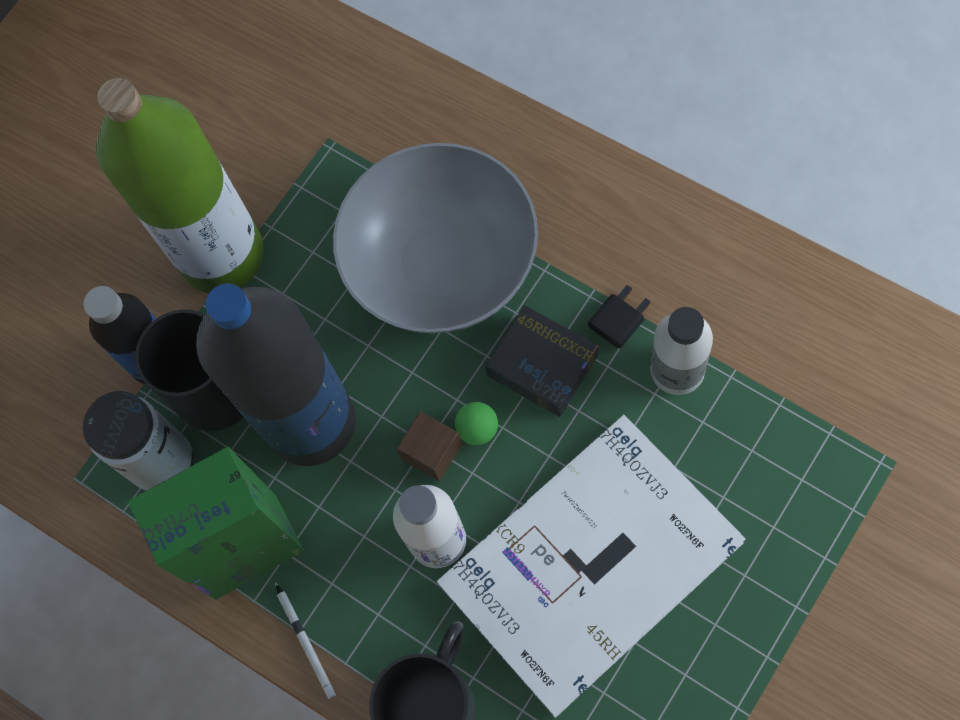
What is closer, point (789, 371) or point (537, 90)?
point (789, 371)

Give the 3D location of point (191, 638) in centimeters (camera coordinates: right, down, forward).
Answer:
(-41.6, 40.2, 195.5)

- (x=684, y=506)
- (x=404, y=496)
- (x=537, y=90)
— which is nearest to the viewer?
(x=404, y=496)

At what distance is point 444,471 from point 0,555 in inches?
41.00

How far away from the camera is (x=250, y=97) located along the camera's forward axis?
4.611 ft

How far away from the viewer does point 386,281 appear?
1.314 meters

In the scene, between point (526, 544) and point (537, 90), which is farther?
point (537, 90)

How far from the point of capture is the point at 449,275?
4.321 feet

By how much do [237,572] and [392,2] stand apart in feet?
4.385

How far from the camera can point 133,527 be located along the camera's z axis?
1.267 metres

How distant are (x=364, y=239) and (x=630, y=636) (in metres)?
0.454

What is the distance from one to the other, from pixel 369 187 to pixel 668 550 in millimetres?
447

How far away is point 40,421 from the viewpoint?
1.308 m

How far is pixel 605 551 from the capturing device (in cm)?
120.3

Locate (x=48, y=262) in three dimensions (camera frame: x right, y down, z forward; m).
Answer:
(-0.434, -0.098, 1.362)

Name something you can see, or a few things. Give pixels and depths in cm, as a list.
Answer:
- pen (305, 642): 121.0 cm
- jar (135, 439): 115.1 cm

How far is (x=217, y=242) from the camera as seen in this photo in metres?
1.239

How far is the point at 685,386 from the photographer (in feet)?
4.070
